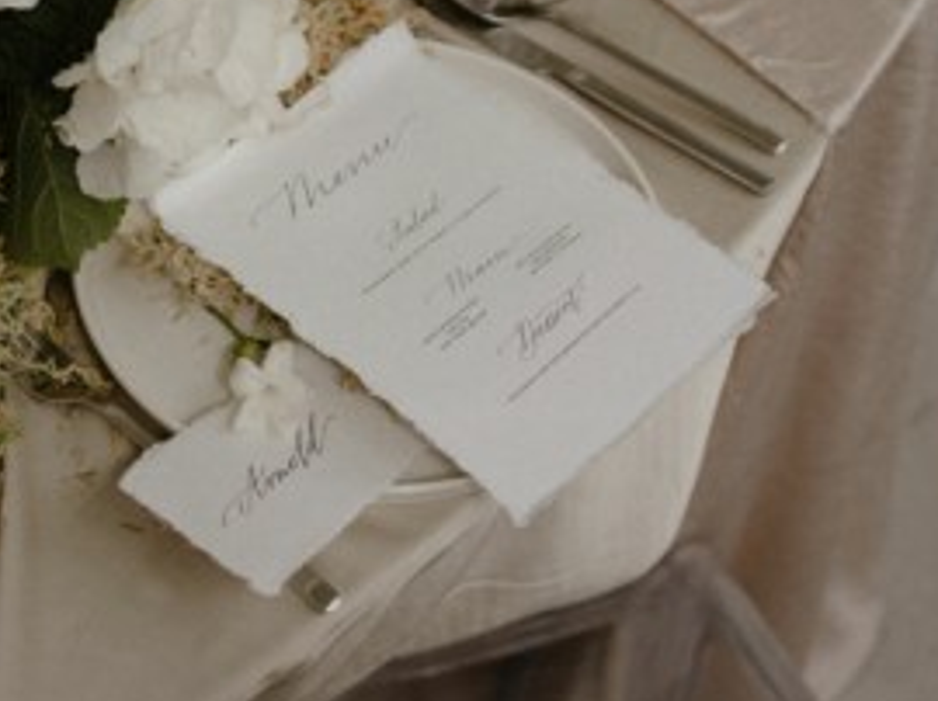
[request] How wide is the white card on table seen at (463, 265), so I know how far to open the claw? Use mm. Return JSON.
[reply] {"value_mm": 122}
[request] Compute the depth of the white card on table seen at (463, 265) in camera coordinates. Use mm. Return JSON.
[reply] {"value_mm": 943}
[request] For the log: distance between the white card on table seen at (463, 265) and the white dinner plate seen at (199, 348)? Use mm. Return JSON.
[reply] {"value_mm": 106}
